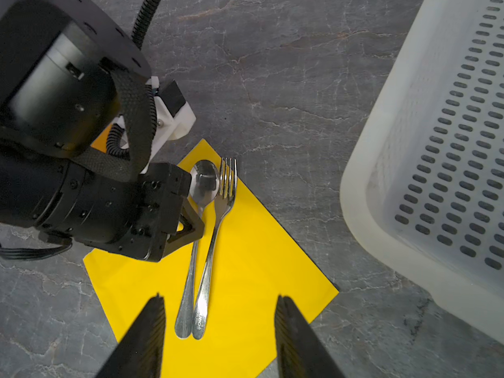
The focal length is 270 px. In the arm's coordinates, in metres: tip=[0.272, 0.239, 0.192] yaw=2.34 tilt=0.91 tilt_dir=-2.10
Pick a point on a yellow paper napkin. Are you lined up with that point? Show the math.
Yellow paper napkin: at (264, 267)
Going straight down, the gripper lands at: (280, 290)
Offset right in the image: about -0.012 m
Offset up in the image: about 0.019 m
Image right, in the arm's axes = (cos(yaw), sin(yaw)) = (cos(2.34), sin(2.34)) = (-0.696, 0.718)
Image up, in the arm's axes = (-sin(yaw), cos(yaw)) = (-0.718, -0.696)
Move = offset right * image right + offset up * image up = -0.012 * (-0.696, 0.718) + 0.019 * (-0.718, -0.696) = (-0.005, -0.022) m
New position = tip + move = (0.272, 0.239) + (-0.005, -0.022) = (0.267, 0.217) m
Length of the move = sqrt((-0.005)^2 + (-0.022)^2) = 0.023 m
Lined up (within 0.02 m)? 0.023 >= 0.02, so no
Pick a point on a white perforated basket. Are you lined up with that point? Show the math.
White perforated basket: at (475, 170)
Going straight down, the gripper lands at: (280, 290)
Offset right in the image: about 0.170 m
Offset up in the image: about 0.086 m
Image right, in the arm's axes = (cos(yaw), sin(yaw)) = (cos(2.34), sin(2.34)) = (-0.696, 0.718)
Image up, in the arm's axes = (-sin(yaw), cos(yaw)) = (-0.718, -0.696)
Move = offset right * image right + offset up * image up = 0.170 * (-0.696, 0.718) + 0.086 * (-0.718, -0.696) = (-0.180, 0.062) m
New position = tip + move = (0.272, 0.239) + (-0.180, 0.062) = (0.092, 0.301) m
Length of the move = sqrt((-0.180)^2 + 0.062^2) = 0.190 m
Lined up (within 0.02 m)? 0.190 >= 0.02, so no
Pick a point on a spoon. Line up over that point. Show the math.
Spoon: at (204, 182)
Going straight down, the gripper lands at: (280, 290)
Offset right in the image: about -0.072 m
Offset up in the image: about 0.101 m
Image right, in the arm's axes = (cos(yaw), sin(yaw)) = (cos(2.34), sin(2.34)) = (-0.696, 0.718)
Image up, in the arm's axes = (-sin(yaw), cos(yaw)) = (-0.718, -0.696)
Move = offset right * image right + offset up * image up = -0.072 * (-0.696, 0.718) + 0.101 * (-0.718, -0.696) = (-0.022, -0.122) m
New position = tip + move = (0.272, 0.239) + (-0.022, -0.122) = (0.250, 0.117) m
Length of the move = sqrt((-0.022)^2 + (-0.122)^2) = 0.124 m
Already lined up (within 0.02 m)? 0.124 >= 0.02, so no
